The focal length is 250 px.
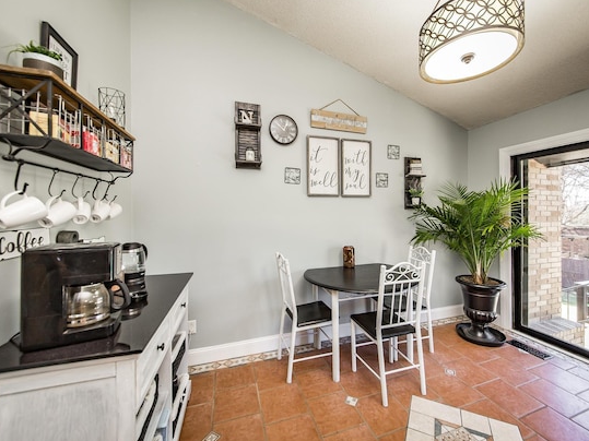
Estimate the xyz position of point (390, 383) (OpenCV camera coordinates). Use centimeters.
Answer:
(76, 127, 192)

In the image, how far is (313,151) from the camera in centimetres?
247

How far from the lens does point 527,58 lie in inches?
75.5

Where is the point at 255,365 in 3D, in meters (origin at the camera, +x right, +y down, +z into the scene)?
(-0.34, 1.27, 2.23)

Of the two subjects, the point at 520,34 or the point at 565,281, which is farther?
the point at 565,281

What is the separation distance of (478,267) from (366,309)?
4.04ft

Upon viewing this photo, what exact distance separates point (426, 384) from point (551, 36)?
9.09ft

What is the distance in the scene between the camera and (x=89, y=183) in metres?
1.61

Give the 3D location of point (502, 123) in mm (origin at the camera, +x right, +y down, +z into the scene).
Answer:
(2395, -1115, 2714)

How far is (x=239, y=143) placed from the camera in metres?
2.25

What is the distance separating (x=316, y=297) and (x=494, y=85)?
269 cm

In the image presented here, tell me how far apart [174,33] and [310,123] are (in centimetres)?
139

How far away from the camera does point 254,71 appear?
7.65 feet

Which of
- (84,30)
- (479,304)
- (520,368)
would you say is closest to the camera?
(84,30)

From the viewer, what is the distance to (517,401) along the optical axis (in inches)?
66.0

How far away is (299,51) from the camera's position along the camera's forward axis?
2458 mm

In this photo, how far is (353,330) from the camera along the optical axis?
2.02 metres

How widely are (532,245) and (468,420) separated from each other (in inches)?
83.4

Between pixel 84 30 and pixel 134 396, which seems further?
pixel 84 30

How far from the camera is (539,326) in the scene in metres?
2.53

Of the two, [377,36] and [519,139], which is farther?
[519,139]

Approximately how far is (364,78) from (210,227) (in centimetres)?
226

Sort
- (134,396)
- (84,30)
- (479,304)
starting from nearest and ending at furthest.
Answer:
1. (134,396)
2. (84,30)
3. (479,304)
